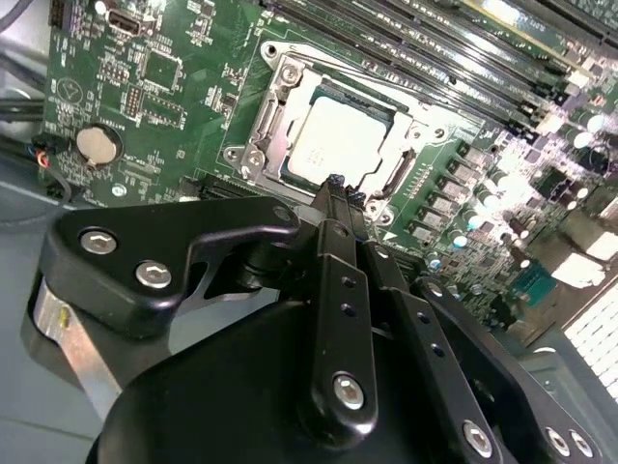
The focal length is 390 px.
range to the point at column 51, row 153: 19cm
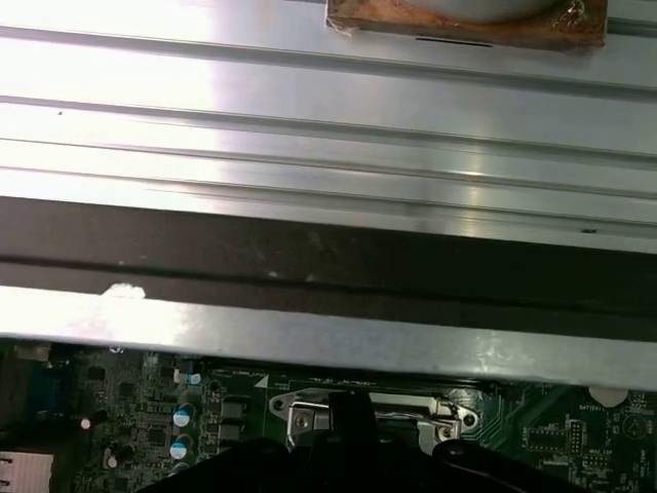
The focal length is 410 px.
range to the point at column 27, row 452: 17cm
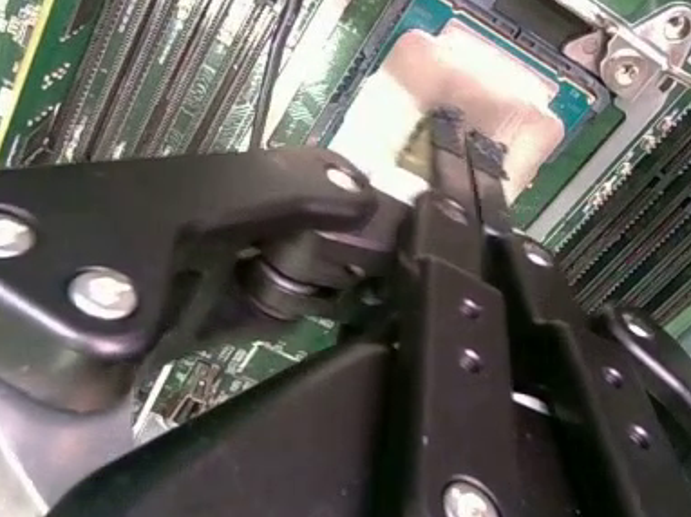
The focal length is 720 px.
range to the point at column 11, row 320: 7cm
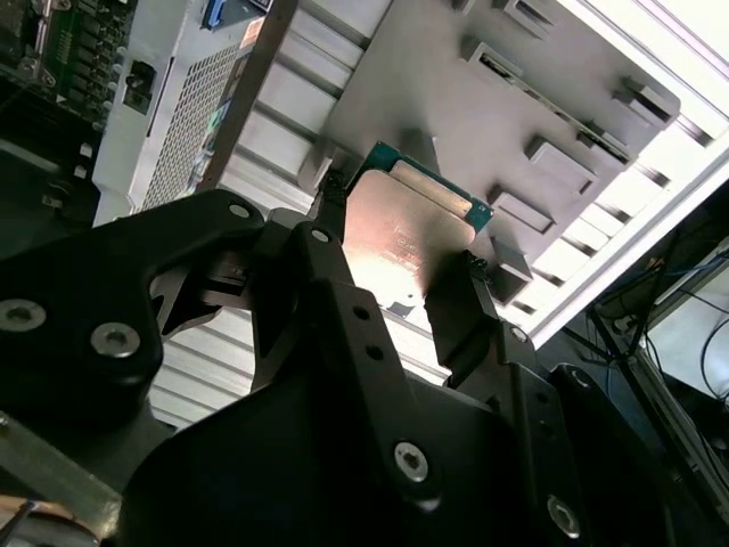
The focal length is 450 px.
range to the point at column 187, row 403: 55cm
